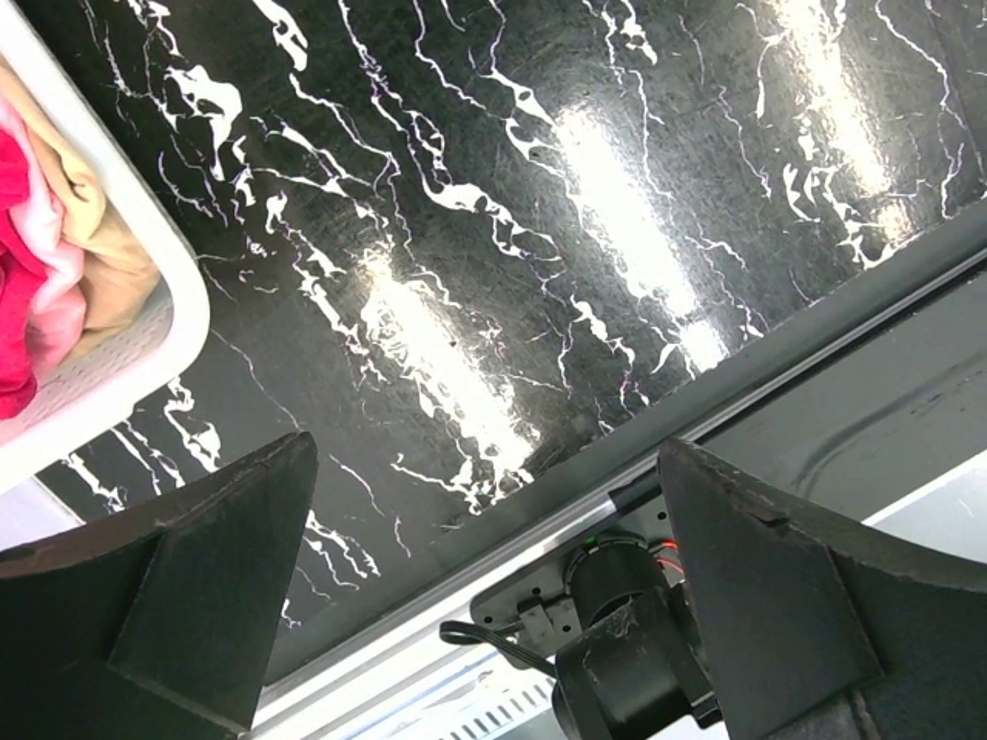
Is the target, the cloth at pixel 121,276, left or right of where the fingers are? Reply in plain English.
The cloth at pixel 121,276 lies to the gripper's left.
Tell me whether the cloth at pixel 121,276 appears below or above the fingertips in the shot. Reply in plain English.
The cloth at pixel 121,276 appears above the fingertips in the shot.
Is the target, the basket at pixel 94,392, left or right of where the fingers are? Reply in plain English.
The basket at pixel 94,392 lies to the gripper's left.
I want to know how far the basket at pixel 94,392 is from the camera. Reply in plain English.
Seen from the camera, the basket at pixel 94,392 lies at a depth of 25.5 cm.
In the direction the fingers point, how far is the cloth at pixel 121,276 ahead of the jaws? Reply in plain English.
Ignoring sideways offset, the cloth at pixel 121,276 is ahead of the fingertips along the tool axis by 13.7 cm.
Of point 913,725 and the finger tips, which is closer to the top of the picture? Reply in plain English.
The finger tips are closer to the top edge than point 913,725.
